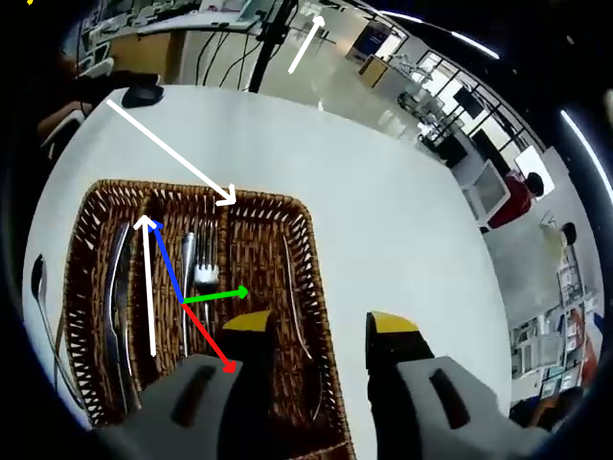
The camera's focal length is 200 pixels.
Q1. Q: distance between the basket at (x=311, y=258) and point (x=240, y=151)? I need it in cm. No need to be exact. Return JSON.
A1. {"answer_cm": 20}

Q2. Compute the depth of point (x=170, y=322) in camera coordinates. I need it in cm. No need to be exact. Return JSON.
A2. {"answer_cm": 13}

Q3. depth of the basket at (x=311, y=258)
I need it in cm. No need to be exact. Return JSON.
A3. {"answer_cm": 19}

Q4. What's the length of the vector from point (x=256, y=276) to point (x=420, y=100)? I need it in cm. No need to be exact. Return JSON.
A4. {"answer_cm": 607}

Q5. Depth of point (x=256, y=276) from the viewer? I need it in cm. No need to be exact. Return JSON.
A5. {"answer_cm": 20}

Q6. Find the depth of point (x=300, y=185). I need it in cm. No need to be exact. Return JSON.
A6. {"answer_cm": 29}

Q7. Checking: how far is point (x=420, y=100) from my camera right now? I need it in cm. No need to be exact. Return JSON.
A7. {"answer_cm": 428}

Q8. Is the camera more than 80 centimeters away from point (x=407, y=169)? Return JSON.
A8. {"answer": false}

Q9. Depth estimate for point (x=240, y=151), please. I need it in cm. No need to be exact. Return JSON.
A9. {"answer_cm": 27}

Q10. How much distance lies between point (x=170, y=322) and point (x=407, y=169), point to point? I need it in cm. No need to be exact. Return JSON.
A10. {"answer_cm": 57}

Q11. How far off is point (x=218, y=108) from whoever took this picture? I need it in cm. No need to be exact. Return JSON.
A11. {"answer_cm": 30}

